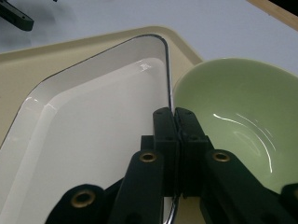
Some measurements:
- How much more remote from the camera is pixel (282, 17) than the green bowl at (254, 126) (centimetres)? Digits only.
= 21.4
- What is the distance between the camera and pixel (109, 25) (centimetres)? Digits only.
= 33.3
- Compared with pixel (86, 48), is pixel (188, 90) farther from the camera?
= no
